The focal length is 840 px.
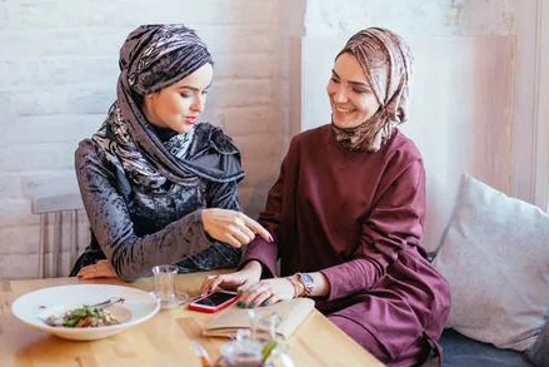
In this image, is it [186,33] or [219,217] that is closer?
[219,217]

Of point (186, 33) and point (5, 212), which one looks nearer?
point (186, 33)

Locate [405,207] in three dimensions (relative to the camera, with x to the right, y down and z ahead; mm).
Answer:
(345, 62, 2216)

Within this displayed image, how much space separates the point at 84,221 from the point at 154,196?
538 mm

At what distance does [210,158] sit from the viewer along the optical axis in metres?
2.39

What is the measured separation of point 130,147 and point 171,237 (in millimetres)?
340

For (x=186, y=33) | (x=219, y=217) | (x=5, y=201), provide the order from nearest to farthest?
(x=219, y=217) → (x=186, y=33) → (x=5, y=201)

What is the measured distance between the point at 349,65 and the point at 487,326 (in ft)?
2.69

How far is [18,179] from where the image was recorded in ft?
8.79

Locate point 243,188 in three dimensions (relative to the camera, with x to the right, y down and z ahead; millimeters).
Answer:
(-109, 17, 2914)

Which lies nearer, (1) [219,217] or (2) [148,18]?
(1) [219,217]

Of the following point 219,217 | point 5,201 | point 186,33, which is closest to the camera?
point 219,217

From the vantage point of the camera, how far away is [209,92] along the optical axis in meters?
2.81

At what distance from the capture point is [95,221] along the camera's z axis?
2.18 metres

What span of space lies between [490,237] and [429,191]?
309 mm

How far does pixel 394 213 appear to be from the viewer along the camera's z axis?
2221 millimetres

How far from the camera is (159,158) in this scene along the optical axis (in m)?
2.27

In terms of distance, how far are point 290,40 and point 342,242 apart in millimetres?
781

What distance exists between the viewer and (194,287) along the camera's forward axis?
2.10 m

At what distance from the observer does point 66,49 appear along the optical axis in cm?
266

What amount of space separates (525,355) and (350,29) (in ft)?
3.76

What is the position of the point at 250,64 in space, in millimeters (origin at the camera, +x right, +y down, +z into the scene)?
(-81, -403, 2849)

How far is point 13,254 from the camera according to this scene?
2.72 metres
